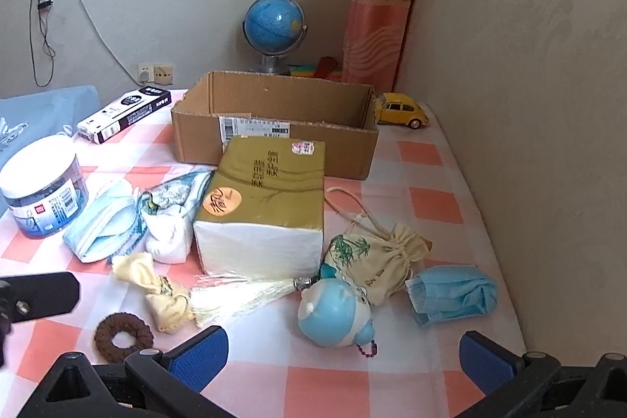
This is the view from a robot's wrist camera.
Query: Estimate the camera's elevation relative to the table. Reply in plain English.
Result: It's 230mm up.
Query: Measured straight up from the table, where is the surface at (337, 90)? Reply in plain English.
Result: It's 58mm up.
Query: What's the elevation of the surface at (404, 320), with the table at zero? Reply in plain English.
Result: It's 0mm up.
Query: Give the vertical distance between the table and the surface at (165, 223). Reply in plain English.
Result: Its height is 35mm.
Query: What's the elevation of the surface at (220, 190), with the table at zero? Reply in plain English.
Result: Its height is 60mm.
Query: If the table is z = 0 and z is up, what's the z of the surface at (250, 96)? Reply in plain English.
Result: It's 38mm up.
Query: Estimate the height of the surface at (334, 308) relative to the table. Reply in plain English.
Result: Its height is 42mm.
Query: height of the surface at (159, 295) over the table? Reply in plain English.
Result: Its height is 25mm.
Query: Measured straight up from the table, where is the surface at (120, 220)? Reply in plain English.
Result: Its height is 24mm.
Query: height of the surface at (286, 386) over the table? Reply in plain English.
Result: It's 0mm up.
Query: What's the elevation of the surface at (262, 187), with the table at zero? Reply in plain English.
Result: It's 60mm up.
